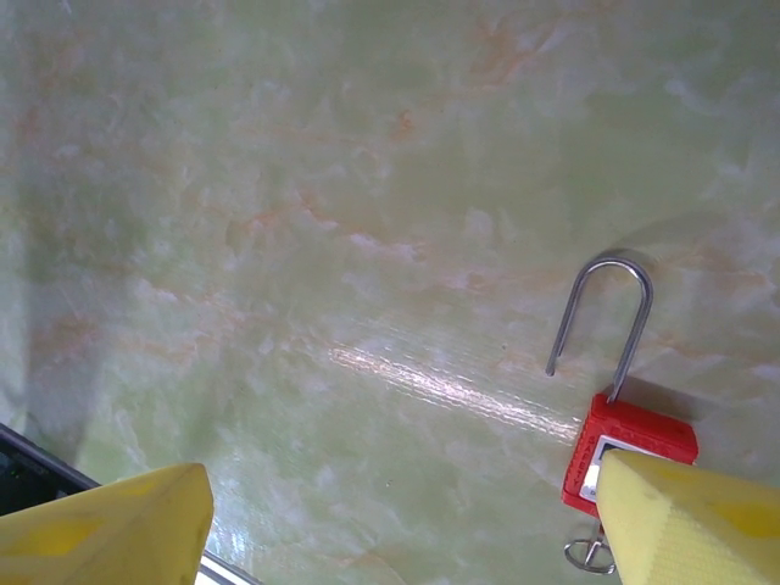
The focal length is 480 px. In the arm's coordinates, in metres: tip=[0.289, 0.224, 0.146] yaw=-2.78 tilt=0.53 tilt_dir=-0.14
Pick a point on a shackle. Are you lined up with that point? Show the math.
Shackle: at (603, 317)
Where the gripper would land: (536, 322)
Gap right in the image ~ 0.027 m
Gap up in the image ~ 0.005 m
Image right, in the arm's axes = (cos(yaw), sin(yaw)) = (cos(-2.78), sin(-2.78)) = (-0.935, -0.354)
Image up, in the arm's axes = (-sin(yaw), cos(yaw)) = (0.354, -0.935)
Move = gap right * image right + gap up * image up = 0.027 * (-0.935, -0.354) + 0.005 * (0.354, -0.935) = (-0.023, -0.014) m
Target = tip + move = (0.289, 0.224) + (-0.023, -0.014) = (0.266, 0.210) m
Distance to move = sqrt((-0.023)**2 + (-0.014)**2) = 0.027 m
Lined up (within 0.02 m)? 0.027 >= 0.02, so no
